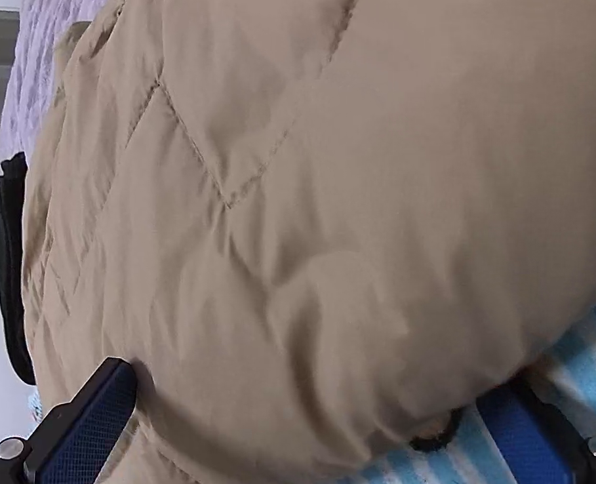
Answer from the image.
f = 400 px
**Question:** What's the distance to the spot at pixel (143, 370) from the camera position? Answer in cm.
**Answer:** It's 10.4 centimeters away.

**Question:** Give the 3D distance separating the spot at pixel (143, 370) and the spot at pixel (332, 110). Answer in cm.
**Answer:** It's about 8.6 centimeters.

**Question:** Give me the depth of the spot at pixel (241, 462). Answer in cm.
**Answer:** About 9.0 centimeters from the camera.

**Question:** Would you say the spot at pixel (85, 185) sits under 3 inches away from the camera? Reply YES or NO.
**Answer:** NO

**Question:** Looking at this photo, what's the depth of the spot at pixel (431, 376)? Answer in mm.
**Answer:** Estimated at 62 millimeters.

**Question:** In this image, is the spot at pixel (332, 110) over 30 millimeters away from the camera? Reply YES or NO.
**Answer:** YES

